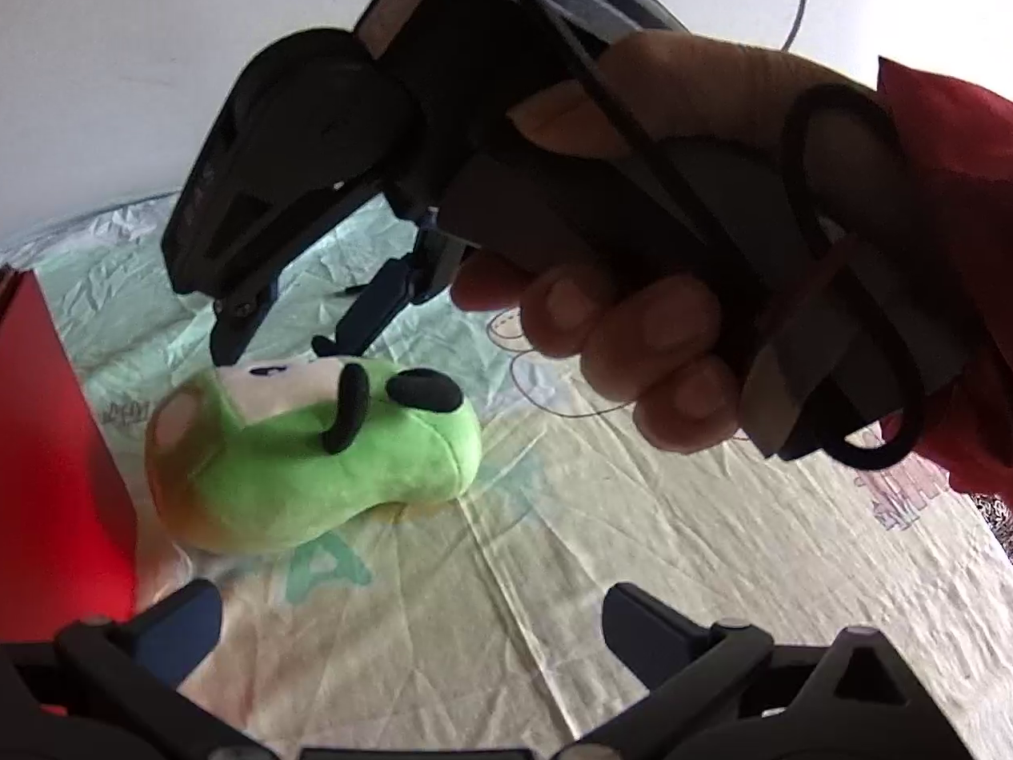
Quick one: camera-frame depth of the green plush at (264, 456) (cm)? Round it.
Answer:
19 cm
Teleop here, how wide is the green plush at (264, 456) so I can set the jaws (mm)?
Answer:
63 mm
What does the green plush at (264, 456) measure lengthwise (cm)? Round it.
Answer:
13 cm
